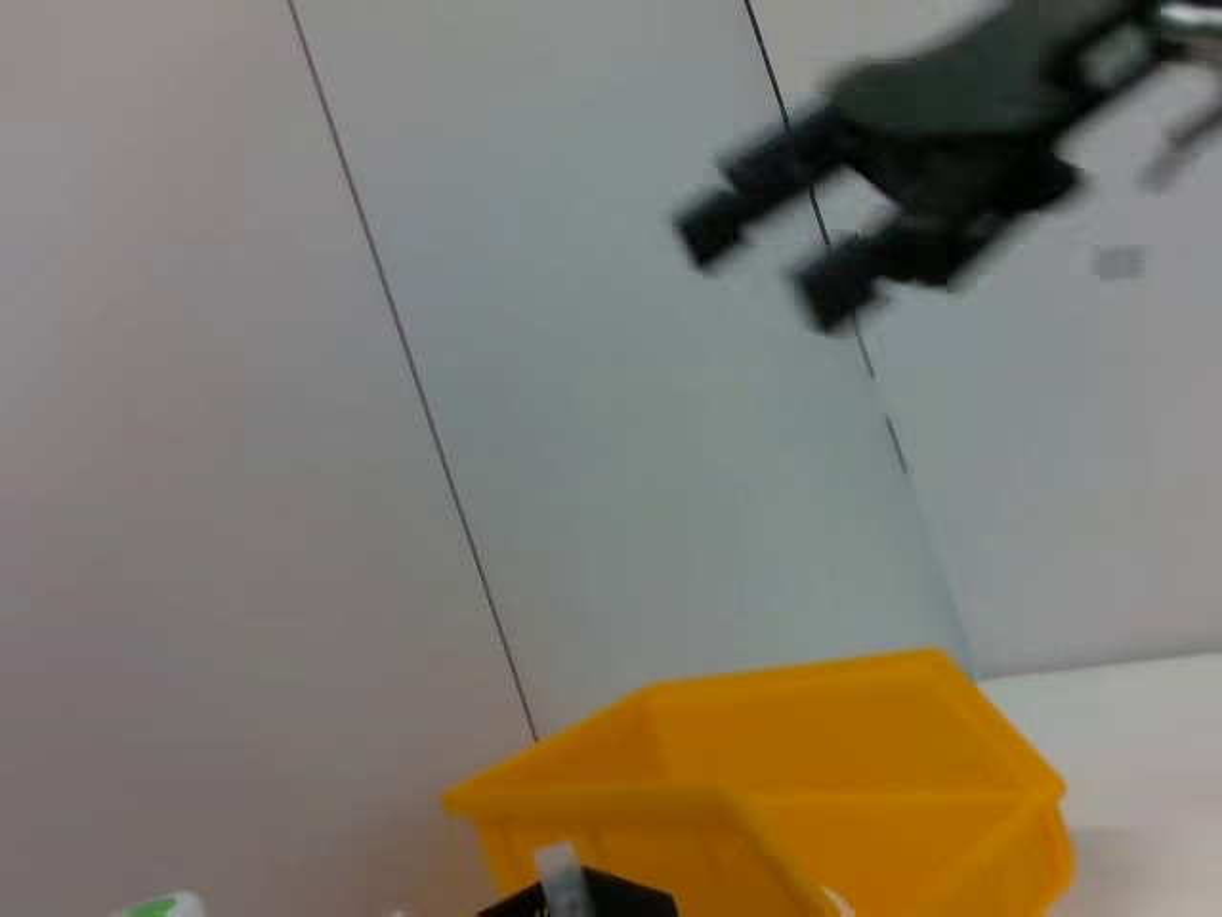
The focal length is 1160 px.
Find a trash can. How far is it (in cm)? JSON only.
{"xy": [766, 784], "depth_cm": 56.3}
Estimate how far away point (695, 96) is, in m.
0.852
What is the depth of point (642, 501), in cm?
72.6
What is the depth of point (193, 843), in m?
0.512
